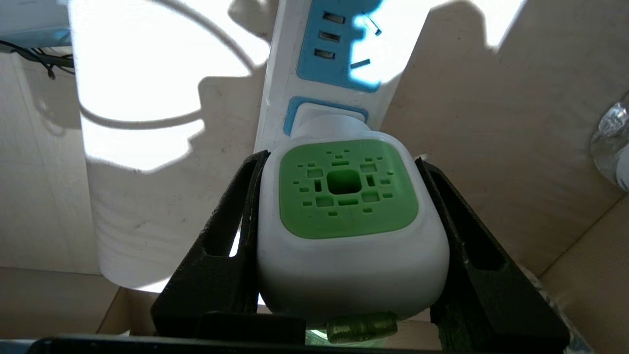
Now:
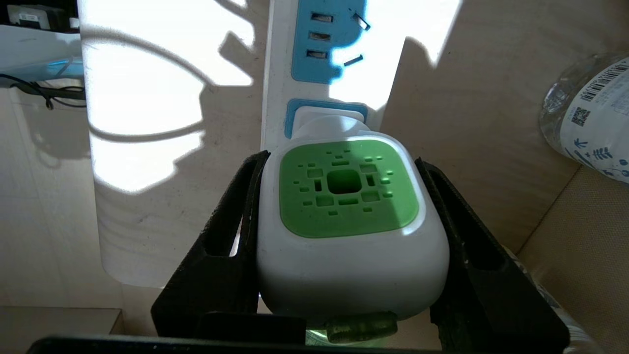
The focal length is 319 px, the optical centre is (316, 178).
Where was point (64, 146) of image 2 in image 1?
[68, 115]
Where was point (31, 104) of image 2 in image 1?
[34, 70]
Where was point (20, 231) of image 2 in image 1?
[26, 197]
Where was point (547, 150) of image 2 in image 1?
[593, 174]
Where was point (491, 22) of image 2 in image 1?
[554, 28]
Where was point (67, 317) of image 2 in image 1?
[72, 282]
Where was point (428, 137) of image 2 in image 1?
[462, 154]
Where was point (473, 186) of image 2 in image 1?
[503, 207]
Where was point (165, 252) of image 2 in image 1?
[165, 259]
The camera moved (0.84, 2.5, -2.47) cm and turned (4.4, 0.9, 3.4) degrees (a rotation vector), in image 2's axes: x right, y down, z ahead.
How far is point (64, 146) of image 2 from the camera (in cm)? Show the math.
Match in image 1: (68, 115)
Lens distortion: small
With the camera's turn undone = (68, 115) rotated by (-4.4, -0.9, -3.4) degrees = (60, 154)
Shift in y = 154 - 146 = 8 px, too small to triangulate
Depth ≈ 97.4 cm
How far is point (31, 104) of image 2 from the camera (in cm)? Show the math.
Match in image 1: (34, 70)
Lens distortion: small
With the camera's turn undone = (34, 70) rotated by (-4.4, -0.9, -3.4) degrees = (26, 112)
Shift in y = 112 - 104 = 8 px, too small to triangulate
Depth ≈ 90.9 cm
